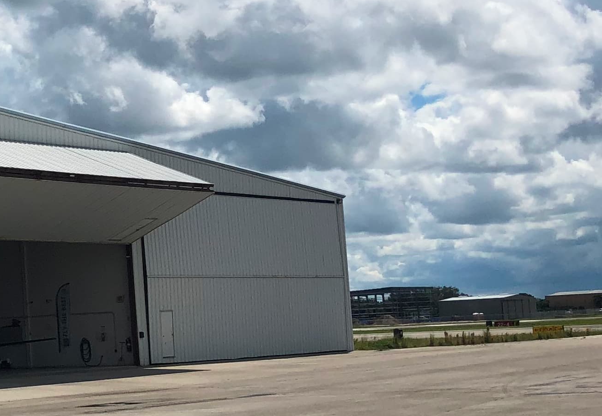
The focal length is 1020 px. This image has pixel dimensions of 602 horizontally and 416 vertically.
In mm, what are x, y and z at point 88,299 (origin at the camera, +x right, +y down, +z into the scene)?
(-9300, 4015, 44066)

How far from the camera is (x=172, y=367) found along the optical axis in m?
38.7

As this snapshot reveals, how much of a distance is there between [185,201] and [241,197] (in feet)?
22.8

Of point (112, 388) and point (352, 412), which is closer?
point (352, 412)

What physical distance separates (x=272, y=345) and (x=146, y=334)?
295 inches

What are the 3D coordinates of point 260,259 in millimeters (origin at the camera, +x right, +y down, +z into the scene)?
(-1854, 2331, 46190)

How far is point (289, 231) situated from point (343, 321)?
5.61m

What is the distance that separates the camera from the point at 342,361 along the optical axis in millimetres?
39018

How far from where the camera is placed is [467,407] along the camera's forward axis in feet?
53.9

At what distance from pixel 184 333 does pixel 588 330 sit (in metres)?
28.2

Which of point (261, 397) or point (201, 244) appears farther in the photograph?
point (201, 244)

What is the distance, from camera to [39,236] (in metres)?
37.7

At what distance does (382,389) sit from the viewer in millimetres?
21634

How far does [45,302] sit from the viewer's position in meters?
46.0

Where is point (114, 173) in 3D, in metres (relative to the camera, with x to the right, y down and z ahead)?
(-6.67, -1.23, 36.18)

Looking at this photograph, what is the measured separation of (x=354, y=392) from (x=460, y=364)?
10619mm

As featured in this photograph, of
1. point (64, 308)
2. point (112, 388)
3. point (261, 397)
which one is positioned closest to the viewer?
point (261, 397)

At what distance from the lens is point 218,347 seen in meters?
43.6

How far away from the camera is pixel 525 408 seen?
51.9ft

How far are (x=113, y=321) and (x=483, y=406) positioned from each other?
93.3ft

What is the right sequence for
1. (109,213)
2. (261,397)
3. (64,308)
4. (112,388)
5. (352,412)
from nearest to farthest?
(352,412) → (261,397) → (112,388) → (109,213) → (64,308)

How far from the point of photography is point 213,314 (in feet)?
143

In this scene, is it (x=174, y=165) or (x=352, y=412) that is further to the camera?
(x=174, y=165)
